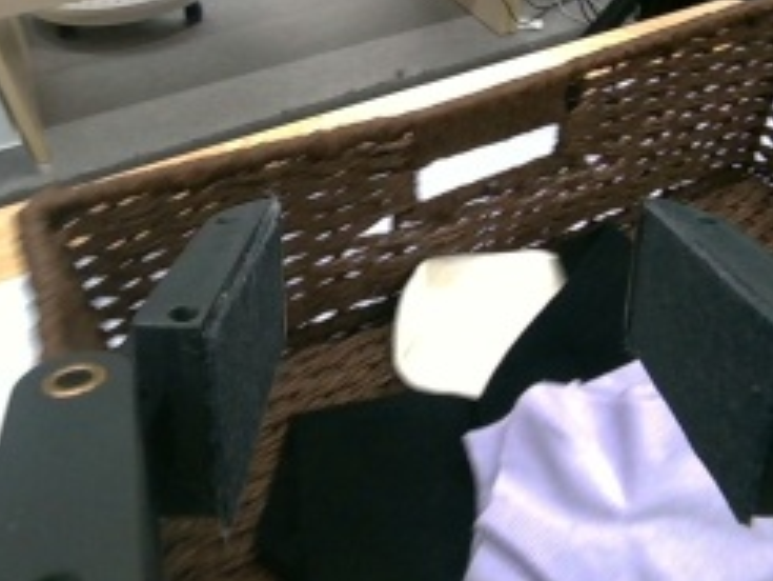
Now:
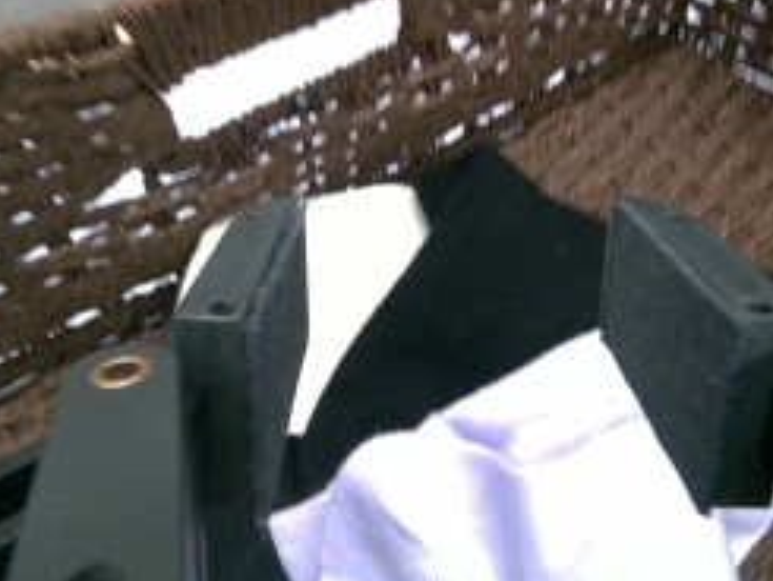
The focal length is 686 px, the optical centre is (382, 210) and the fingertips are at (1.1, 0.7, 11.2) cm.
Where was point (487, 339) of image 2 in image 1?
[606, 345]
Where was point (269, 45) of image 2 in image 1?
[480, 149]
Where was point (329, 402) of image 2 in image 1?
[500, 376]
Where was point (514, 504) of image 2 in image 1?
[628, 428]
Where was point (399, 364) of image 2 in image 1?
[547, 356]
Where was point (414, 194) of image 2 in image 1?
[556, 255]
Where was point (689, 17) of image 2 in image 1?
[756, 158]
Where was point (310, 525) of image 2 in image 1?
[493, 437]
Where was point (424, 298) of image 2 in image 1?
[565, 316]
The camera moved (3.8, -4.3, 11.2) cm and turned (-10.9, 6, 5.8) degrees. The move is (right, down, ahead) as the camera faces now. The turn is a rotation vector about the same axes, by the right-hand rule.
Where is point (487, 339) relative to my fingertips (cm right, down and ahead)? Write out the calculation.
In image 1: (606, 345)
Lens distortion: small
Corrected for the turn = (606, 345) rotated by (10.9, -6, -5.8) degrees = (531, 192)
Parallax in y = 192 - 339 = -147 px
Pixels from centre = 192 - 210 = -18 px
Depth = (focal length × move down - pixels from centre × move ahead) / parallax = (686 × (-4.3) - (-18) × 11.2) / (-147) = (-2949.8 - (-201.6)) / (-147) = -2748.2 / (-147) = 18.7 cm
Right of the camera = (x - centre x) × depth / focal length = (487 - 382) × 18.7 / 686 = 2.9 cm
Down from the camera = (y - centre y) × depth / focal length = (339 - 210) × 18.7 / 686 = 3.5 cm
Offset = (right, down, depth) - fingertips = (2.9, 3.5, 18.7) - (1.1, 0.7, 11.2) = (1.8, 2.8, 7.5) cm
Would closing now pinch that exact spot? no
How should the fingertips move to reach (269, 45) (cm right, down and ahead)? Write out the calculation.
In image 1: (480, 149)
Lens distortion: small
Corrected for the turn = (480, 149) rotated by (10.9, -6, -5.8) degrees = (396, 8)
Parallax in x = 396 - 269 = 127 px
Pixels from centre = 396 - 382 = 14 px
Depth = (focal length × move right - pixels from centre × move ahead) / parallax = (686 × 3.8 - 14 × 11.2) / 127 = (2606.8 - 156.8) / 127 = 2450 / 127 = 19.3 cm
Right of the camera = (x - centre x) × depth / focal length = (269 - 382) × 19.3 / 686 = -3.2 cm
Down from the camera = (y - centre y) × depth / focal length = (45 - 210) × 19.3 / 686 = -4.6 cm
Offset = (right, down, depth) - fingertips = (-3.2, -4.6, 19.3) - (1.1, 0.7, 11.2) = (-4.3, -5.3, 8.1) cm
Would closing now pinch that exact spot? no
